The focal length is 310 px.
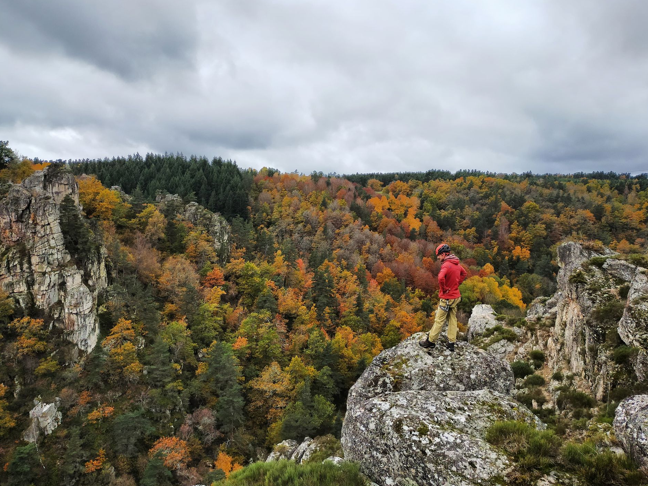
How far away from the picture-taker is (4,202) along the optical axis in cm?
4026

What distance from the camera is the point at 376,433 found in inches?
275

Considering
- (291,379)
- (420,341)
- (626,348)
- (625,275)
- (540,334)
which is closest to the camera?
(420,341)

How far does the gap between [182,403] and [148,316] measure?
537 inches

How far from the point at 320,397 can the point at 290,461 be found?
117 feet

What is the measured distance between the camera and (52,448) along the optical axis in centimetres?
3183

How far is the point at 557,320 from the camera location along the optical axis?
810 inches

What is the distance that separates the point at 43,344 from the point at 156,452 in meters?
18.9

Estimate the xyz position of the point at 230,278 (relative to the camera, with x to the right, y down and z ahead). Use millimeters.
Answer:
(-19286, 7537, 63984)

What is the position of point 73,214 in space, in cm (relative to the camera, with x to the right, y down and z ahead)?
(-3545, -394, 4418)

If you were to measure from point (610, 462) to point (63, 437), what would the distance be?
45.4 meters

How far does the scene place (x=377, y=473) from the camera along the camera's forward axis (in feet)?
22.2

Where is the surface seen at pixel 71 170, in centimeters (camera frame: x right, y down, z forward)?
(-3950, -1130, 4890)

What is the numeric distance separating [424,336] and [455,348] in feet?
3.95

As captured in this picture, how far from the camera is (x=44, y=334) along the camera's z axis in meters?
37.7

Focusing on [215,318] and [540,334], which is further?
[215,318]

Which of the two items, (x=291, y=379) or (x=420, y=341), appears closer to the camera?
(x=420, y=341)

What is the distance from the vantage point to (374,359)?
10.3 metres

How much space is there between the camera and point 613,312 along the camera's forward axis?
14728mm

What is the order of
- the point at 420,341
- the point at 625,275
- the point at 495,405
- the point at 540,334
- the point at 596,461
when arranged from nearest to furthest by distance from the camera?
the point at 596,461, the point at 495,405, the point at 420,341, the point at 625,275, the point at 540,334

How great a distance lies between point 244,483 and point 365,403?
11.0 feet

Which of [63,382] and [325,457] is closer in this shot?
[325,457]

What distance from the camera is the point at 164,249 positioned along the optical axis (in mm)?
63496
